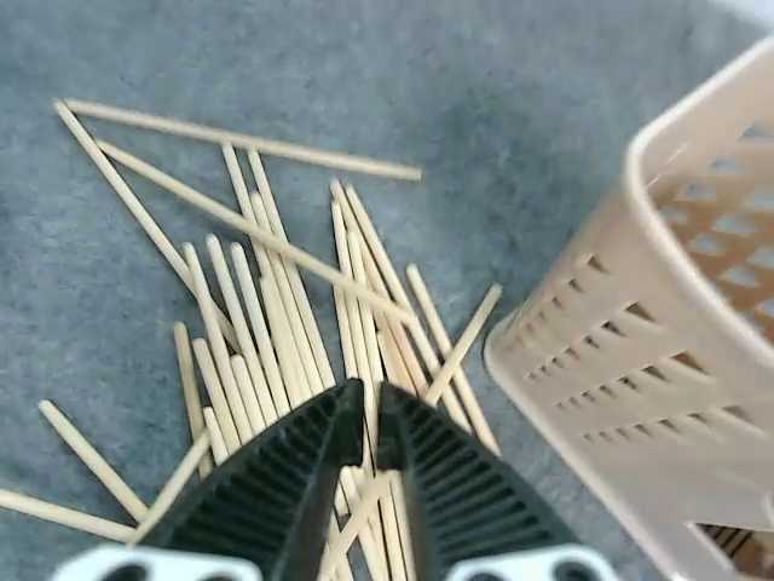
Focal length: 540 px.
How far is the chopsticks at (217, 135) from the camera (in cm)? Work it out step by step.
Real span ≈ 19.3 cm
Edges: (62, 104), (420, 176)
Span in the image = √((420 - 62)² + (176 - 104)²) = 365 px
Distance from the camera = focal length × real span / span in the image = 540 × 19.3 / 365 = 28.6 cm
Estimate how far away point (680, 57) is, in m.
0.336
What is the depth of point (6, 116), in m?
0.287
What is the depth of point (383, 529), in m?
0.227
